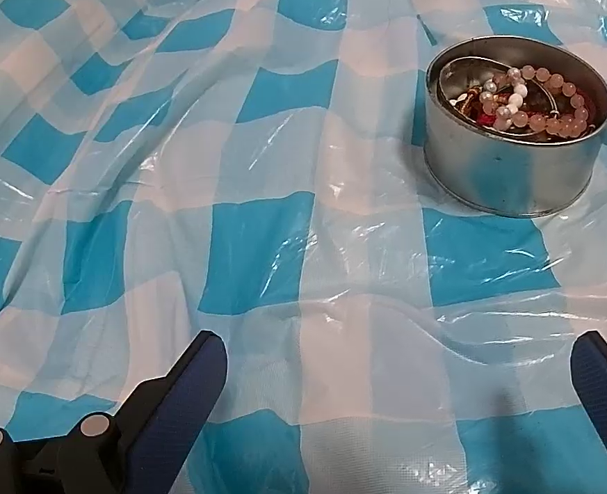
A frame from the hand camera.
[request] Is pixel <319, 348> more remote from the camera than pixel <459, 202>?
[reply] no
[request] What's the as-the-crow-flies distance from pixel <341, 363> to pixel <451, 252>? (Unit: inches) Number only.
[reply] 2.9
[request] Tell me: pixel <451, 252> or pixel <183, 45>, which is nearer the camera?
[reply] pixel <451, 252>
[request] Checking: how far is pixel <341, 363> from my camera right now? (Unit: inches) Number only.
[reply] 6.2
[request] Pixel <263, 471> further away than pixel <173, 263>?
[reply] no
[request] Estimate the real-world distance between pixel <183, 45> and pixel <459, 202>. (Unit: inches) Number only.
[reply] 9.5
